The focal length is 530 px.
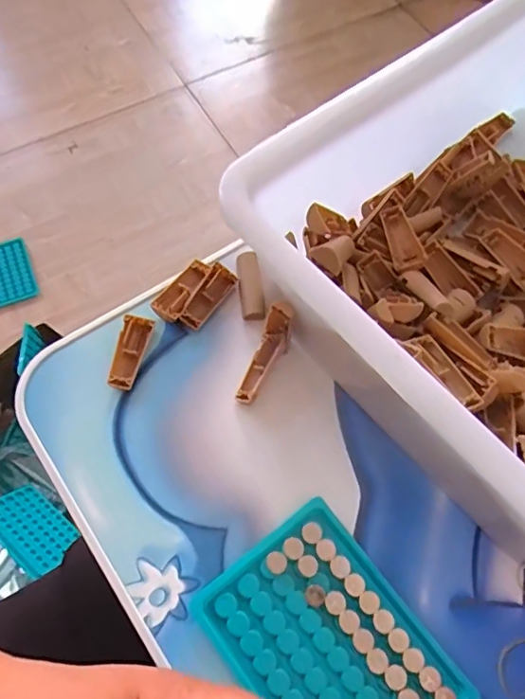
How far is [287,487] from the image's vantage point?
0.323 m

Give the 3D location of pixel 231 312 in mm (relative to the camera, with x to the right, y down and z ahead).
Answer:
(-21, -26, 371)

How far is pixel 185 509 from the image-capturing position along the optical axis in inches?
12.38

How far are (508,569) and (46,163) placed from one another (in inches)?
44.48

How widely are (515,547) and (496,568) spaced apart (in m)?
0.017

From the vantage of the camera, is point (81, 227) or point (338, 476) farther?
point (81, 227)

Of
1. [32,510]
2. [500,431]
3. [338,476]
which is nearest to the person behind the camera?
[500,431]

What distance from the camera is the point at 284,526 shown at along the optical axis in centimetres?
30.7

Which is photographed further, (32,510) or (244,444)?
(32,510)

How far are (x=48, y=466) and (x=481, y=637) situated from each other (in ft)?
0.888

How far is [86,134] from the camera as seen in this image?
3.777 ft

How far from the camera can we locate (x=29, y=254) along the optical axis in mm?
1018

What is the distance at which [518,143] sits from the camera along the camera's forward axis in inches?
17.61

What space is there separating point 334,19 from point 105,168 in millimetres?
693

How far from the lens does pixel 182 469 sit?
0.324m

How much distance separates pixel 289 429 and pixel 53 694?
0.185 meters

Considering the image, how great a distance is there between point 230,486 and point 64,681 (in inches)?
5.27

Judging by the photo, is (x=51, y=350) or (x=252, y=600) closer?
(x=252, y=600)

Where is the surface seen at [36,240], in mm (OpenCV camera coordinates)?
(-440, -213, 1039)

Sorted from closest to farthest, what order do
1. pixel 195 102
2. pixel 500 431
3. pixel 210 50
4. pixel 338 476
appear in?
1. pixel 500 431
2. pixel 338 476
3. pixel 195 102
4. pixel 210 50

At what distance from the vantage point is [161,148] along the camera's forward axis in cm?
119.1

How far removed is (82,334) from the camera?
358mm

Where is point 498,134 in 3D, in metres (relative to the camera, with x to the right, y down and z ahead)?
(0.198, -0.179, 0.446)
